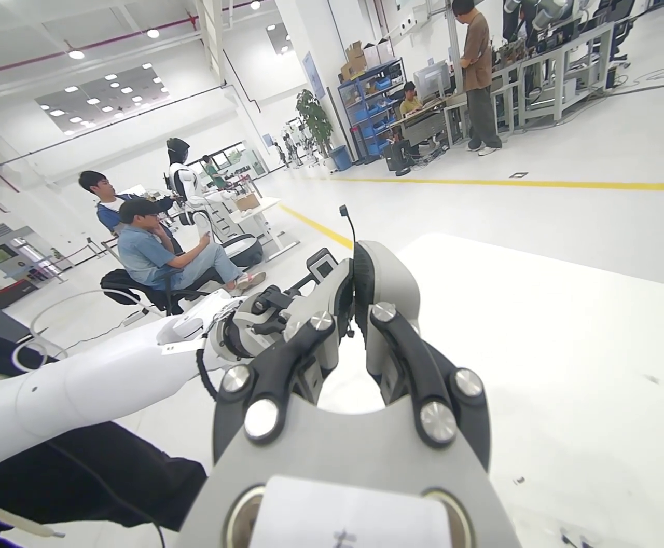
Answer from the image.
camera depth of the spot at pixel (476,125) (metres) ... 3.07
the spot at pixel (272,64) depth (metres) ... 5.77
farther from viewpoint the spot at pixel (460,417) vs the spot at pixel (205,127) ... spot at pixel (205,127)
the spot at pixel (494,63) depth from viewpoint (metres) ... 3.30
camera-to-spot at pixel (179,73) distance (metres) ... 5.15
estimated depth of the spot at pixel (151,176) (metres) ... 5.25
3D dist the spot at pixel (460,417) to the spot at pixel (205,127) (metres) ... 7.22
